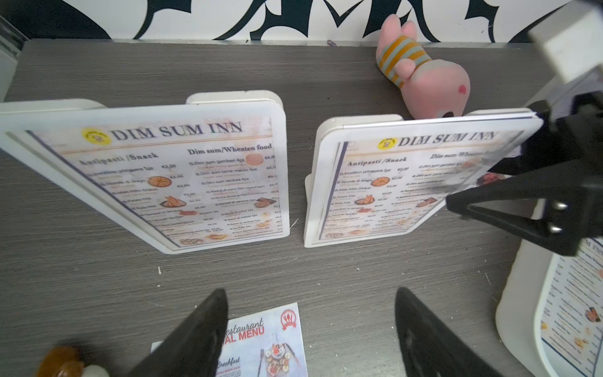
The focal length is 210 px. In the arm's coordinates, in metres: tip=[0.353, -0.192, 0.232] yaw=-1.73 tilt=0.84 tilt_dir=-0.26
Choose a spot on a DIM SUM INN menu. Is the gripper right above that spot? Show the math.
DIM SUM INN menu: pixel (392, 189)
Where the gripper would land: (289, 278)
Gap right in the picture: about 0.090 m
Gap up in the picture: about 0.077 m
Picture right, in the arm's axes = (cos(yaw), sin(yaw)) = (cos(-1.73), sin(-1.73)) = (-0.159, -0.987)
Picture up, in the arm's axes = (-sin(yaw), cos(yaw)) = (0.987, -0.159)
Move = gap right * picture right + gap up * picture up = 0.090 * (-0.159, -0.987) + 0.077 * (0.987, -0.159) = (0.062, -0.101) m
Goal = tip + move = (0.353, -0.192) + (0.062, -0.101) = (0.415, -0.293) m
Length of the move = sqrt(0.062^2 + (-0.101)^2) = 0.119 m
Lined up (within 0.02 m)? 0.119 >= 0.02, so no
